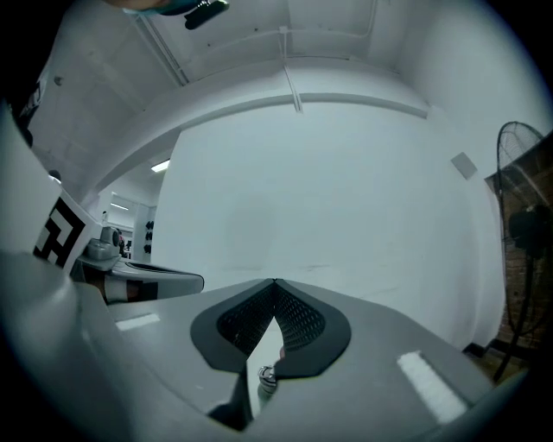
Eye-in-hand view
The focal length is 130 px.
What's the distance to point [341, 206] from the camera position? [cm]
Somewhere near 55.2 cm.
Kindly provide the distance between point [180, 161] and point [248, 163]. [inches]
Approximately 22.7 in.
